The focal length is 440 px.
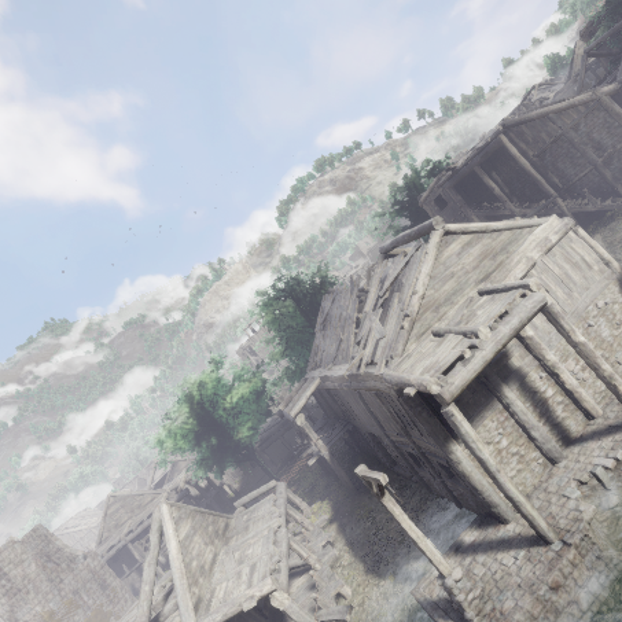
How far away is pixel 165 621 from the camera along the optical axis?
50.5 ft

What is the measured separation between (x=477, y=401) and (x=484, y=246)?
540 cm

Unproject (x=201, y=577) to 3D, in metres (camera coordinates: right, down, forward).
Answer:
(-3.83, 9.37, 15.21)

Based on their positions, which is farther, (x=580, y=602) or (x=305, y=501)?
(x=305, y=501)

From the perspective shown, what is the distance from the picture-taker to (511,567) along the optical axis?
37.4ft

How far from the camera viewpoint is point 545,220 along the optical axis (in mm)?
16019

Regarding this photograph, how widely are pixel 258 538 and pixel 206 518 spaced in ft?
10.3

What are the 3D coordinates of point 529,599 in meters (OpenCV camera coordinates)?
(5.30, 6.98, 10.13)

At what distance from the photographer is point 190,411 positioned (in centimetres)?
3316

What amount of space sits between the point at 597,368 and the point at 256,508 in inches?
638

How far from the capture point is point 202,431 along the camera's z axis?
33.0 metres

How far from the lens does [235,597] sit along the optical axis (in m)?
13.0

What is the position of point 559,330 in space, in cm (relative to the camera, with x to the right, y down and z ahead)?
(742, 59, 1277)

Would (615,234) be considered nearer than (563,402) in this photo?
No

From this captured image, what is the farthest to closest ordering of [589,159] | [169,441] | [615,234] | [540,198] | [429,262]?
[169,441] → [540,198] → [589,159] → [615,234] → [429,262]

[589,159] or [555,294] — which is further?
[589,159]

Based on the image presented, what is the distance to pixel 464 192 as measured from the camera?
3203 centimetres

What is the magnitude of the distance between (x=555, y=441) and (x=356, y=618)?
9902 millimetres

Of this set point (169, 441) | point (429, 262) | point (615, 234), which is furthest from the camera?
point (169, 441)

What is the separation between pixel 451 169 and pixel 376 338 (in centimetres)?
1912

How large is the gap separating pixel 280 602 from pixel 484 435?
26.6 feet

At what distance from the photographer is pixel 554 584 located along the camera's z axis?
33.6 ft

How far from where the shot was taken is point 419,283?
14.4m
